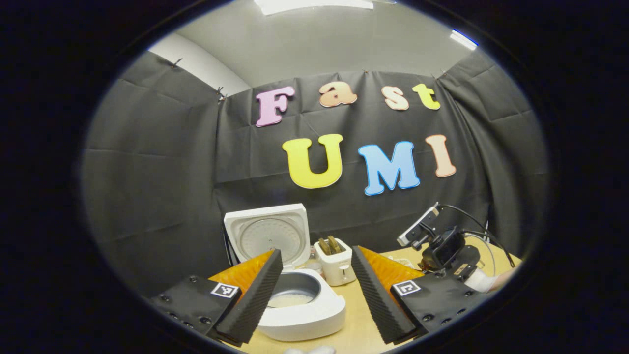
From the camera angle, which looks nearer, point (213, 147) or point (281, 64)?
point (213, 147)

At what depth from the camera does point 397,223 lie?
32.64 inches

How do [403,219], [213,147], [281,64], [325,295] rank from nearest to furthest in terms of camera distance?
[325,295], [403,219], [213,147], [281,64]

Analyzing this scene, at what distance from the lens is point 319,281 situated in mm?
402

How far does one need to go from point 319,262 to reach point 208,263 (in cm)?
68.5

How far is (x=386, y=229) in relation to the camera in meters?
0.838

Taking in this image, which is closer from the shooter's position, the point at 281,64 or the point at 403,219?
the point at 403,219

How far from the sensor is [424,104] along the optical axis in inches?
32.89

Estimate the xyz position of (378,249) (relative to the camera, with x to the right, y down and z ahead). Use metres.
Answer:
(0.411, 0.512, 0.838)

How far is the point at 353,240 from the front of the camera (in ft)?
2.831

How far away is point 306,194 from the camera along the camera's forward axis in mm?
910

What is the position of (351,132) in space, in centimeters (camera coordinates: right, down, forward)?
(23.2, -32.5, 91.4)

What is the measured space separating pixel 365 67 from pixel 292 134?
6.770ft

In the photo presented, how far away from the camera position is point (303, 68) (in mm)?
1880

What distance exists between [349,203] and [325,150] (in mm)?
390

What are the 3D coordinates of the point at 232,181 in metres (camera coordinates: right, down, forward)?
(-0.529, 0.025, 0.929)

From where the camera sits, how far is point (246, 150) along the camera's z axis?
961 millimetres

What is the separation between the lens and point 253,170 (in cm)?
93.9

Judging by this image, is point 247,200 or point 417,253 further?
point 247,200

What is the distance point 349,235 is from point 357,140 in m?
0.654

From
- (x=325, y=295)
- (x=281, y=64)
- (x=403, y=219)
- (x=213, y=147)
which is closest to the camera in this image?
(x=325, y=295)

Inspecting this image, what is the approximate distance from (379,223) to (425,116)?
90.7 cm

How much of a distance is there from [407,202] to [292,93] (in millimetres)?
1146
